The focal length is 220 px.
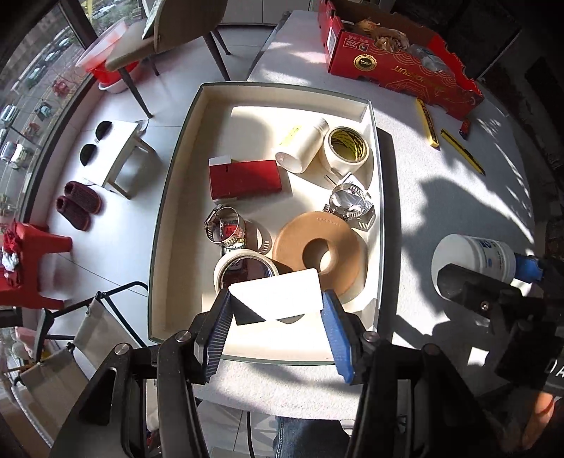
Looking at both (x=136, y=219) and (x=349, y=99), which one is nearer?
(x=349, y=99)

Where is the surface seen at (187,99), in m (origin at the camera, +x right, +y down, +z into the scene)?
(-0.442, -0.693, 0.841)

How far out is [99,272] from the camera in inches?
27.83

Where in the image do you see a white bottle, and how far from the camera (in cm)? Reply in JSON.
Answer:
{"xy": [303, 146], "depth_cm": 18.8}

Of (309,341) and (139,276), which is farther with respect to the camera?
(139,276)

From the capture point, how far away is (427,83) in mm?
214

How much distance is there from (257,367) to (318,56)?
1.489ft

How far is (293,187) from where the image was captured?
0.217 m

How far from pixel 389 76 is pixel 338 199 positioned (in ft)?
0.809

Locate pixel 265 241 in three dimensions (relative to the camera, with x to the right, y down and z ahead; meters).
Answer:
(-0.010, 0.002, 0.208)

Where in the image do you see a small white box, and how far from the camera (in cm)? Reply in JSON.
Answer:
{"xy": [279, 294], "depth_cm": 11.8}

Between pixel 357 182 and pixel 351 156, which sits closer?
pixel 357 182

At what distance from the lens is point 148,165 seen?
0.784 m

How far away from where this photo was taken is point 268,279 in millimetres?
119

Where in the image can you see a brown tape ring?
[319, 248]

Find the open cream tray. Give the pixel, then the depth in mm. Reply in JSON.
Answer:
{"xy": [176, 211], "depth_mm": 209}

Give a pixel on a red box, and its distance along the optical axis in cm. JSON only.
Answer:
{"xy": [245, 179], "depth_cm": 19.8}

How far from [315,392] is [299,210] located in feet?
0.647

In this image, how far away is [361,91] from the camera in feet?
0.833

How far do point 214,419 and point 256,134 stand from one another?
3.290ft

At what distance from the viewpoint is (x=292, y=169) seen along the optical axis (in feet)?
0.688

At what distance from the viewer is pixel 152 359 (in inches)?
2.59
